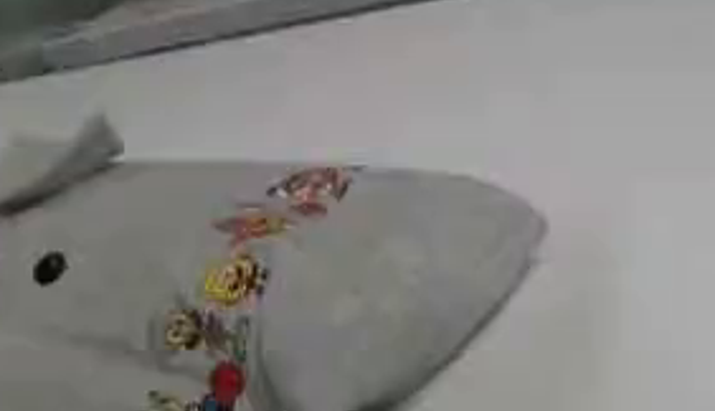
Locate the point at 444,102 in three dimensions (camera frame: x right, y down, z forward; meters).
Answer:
(0.041, -0.049, 0.419)

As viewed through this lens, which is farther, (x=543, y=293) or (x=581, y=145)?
(x=581, y=145)

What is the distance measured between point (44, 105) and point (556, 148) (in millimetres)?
442

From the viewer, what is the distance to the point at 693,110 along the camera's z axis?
34.2cm

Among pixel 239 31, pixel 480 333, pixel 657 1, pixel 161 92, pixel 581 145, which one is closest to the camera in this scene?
pixel 480 333

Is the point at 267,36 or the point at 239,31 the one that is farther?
the point at 239,31

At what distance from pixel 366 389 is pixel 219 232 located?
8.9 cm

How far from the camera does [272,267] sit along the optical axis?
0.870 ft

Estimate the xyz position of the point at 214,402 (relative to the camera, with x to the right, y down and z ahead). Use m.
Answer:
(-0.041, 0.056, 0.234)

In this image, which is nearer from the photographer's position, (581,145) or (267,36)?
(581,145)

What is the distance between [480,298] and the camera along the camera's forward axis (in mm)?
261

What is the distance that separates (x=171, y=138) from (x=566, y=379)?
32.2 centimetres

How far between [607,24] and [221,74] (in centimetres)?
25.3

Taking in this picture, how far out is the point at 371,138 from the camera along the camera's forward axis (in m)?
0.406

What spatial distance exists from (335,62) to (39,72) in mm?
810

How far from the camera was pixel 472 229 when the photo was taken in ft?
0.931

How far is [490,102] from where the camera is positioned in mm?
403

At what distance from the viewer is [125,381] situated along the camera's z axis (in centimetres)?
24.8

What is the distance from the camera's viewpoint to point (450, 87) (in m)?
0.435

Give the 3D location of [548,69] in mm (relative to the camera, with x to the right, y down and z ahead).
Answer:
(91, -64, 418)

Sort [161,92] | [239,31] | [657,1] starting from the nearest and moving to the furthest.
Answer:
[657,1]
[161,92]
[239,31]

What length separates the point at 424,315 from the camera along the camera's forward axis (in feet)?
0.816
